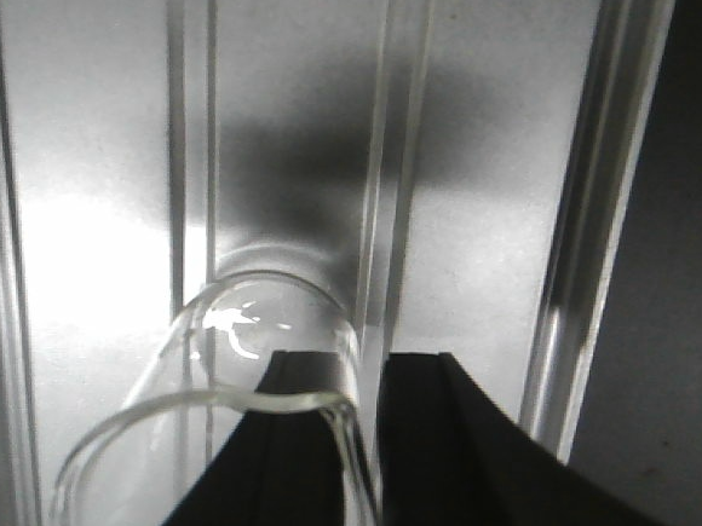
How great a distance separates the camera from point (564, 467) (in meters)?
0.078

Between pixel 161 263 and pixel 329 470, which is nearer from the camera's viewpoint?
pixel 329 470

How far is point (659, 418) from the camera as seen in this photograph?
0.164 m

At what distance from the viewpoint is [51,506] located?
0.563 feet

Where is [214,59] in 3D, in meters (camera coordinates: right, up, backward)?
(-0.030, 0.045, -0.132)

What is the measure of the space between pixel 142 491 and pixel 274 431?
0.351 ft

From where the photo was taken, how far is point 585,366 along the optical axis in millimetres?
158

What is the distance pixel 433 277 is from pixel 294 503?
0.085m

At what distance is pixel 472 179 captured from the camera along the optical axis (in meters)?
0.142

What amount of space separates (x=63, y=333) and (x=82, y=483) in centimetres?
4.9

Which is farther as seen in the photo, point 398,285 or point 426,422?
point 398,285

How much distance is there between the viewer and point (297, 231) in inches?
5.76

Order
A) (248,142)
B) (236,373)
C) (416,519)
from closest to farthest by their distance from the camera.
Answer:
(416,519)
(248,142)
(236,373)

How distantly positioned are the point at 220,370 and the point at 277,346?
17 mm

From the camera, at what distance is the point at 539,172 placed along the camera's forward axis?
0.465ft

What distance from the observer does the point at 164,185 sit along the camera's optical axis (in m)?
0.141

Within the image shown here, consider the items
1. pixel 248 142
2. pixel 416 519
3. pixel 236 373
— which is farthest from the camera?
pixel 236 373

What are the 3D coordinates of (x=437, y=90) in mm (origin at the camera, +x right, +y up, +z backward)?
(20, 39, -135)

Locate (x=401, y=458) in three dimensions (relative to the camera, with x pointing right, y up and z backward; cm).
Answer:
(0.7, -2.7, -8.5)

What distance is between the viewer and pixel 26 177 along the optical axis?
0.140 m

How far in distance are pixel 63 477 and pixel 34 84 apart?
105mm

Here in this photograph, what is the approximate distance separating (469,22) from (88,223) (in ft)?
0.327

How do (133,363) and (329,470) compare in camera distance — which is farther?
(133,363)
